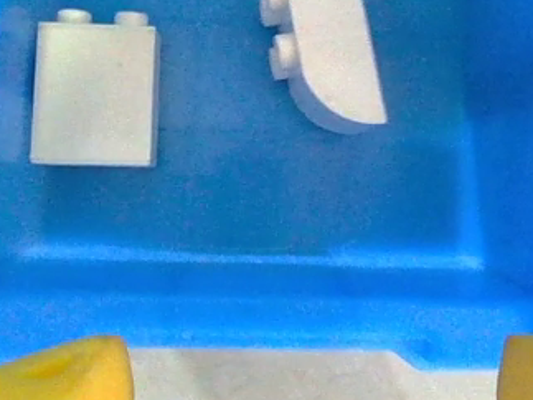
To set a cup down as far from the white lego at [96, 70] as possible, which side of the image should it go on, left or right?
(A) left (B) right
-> B
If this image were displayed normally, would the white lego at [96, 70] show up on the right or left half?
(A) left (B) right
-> A
